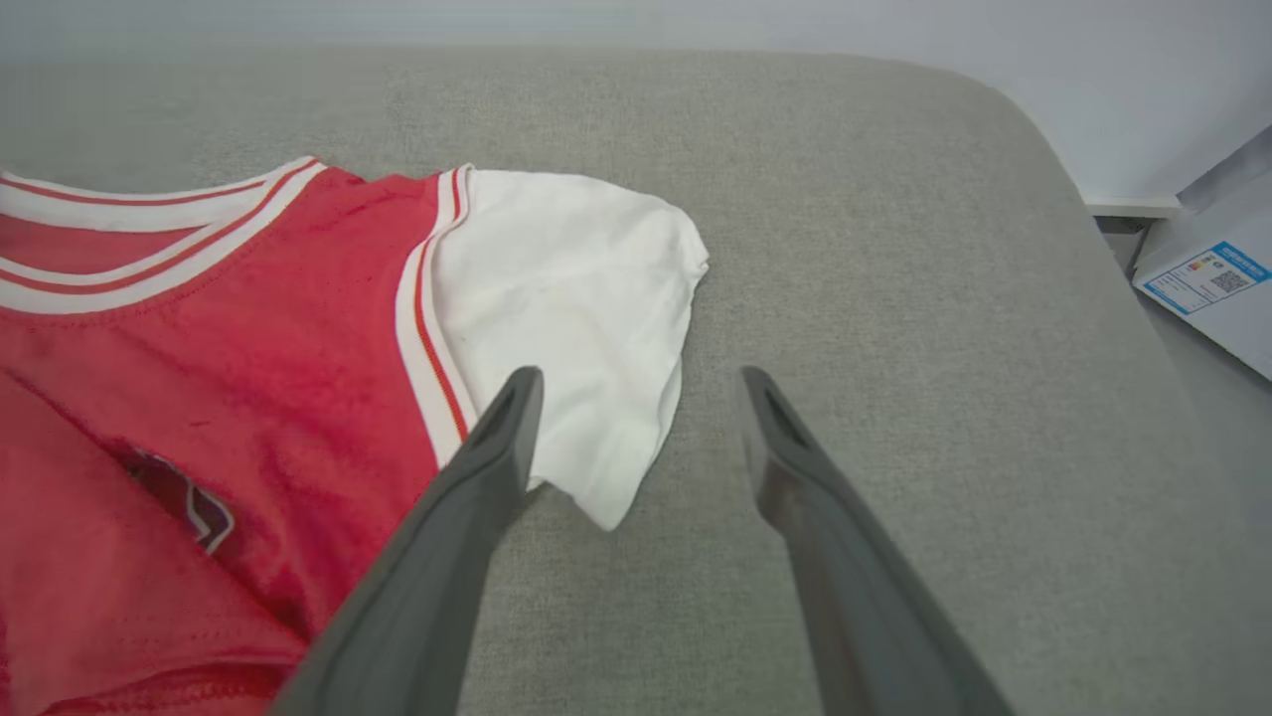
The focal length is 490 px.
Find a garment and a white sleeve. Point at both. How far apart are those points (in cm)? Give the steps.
Garment: at (262, 354), depth: about 17.7 cm
White sleeve: at (571, 260), depth: about 19.3 cm
Gap across the image: about 12.0 cm
Depth gap = 19.3 - 17.7 = 1.6 cm
Total distance = sqrt(gap across the image^2 + depth gap^2) = sqrt(12.0^2 + 1.6^2) = 12.1 cm
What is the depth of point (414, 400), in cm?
17.1
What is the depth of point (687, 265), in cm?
20.6
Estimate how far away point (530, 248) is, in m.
0.195
